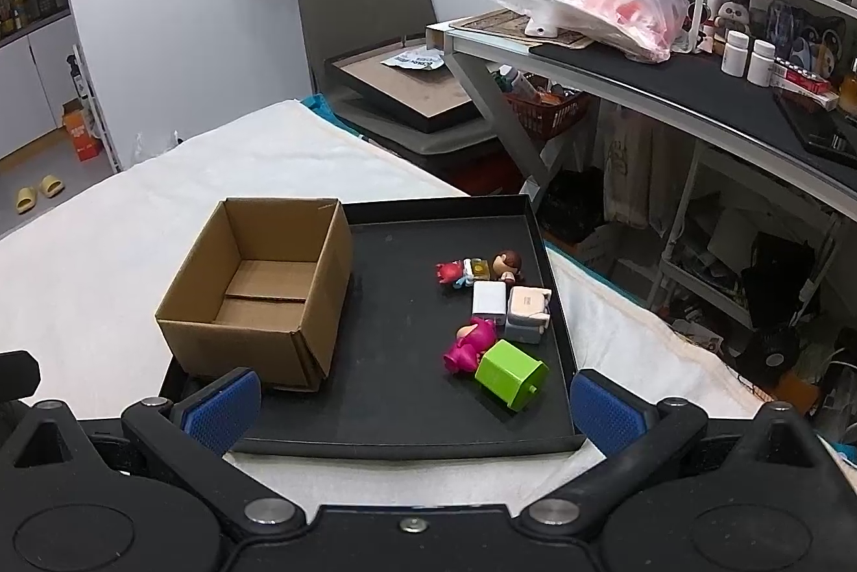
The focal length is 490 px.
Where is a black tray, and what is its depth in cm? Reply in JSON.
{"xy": [400, 411], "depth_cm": 43.4}
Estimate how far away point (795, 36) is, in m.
0.483
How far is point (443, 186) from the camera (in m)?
0.709
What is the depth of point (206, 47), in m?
1.626
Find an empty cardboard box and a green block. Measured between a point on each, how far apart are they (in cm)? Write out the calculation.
Empty cardboard box: at (264, 301), depth ≈ 54.4 cm
Green block: at (512, 374), depth ≈ 40.9 cm
Gap across the image ≈ 26.5 cm
Depth gap = 54.4 - 40.9 = 13.5 cm
Straight-line distance = sqrt(gap across the image^2 + depth gap^2) = sqrt(26.5^2 + 13.5^2) = 29.7 cm
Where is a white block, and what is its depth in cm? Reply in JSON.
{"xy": [489, 301], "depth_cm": 51.0}
